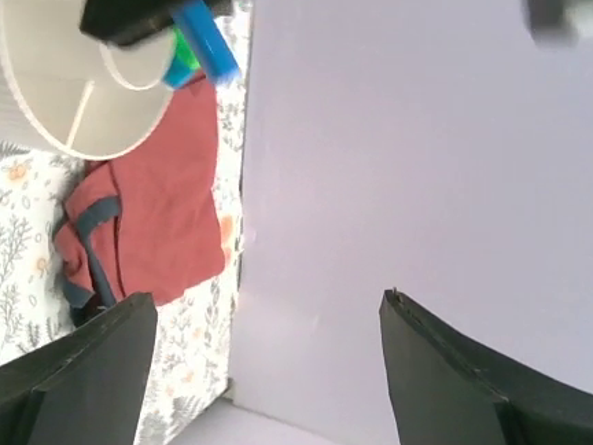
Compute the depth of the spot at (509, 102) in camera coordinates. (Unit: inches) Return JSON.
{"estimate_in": 23.6}
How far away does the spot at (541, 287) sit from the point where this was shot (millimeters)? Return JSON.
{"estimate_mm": 630}
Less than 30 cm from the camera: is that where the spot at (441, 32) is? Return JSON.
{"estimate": false}
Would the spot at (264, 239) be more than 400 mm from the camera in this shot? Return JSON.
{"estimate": true}
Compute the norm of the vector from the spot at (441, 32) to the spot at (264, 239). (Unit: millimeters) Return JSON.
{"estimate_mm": 348}
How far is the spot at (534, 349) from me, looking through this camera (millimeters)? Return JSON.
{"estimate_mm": 647}
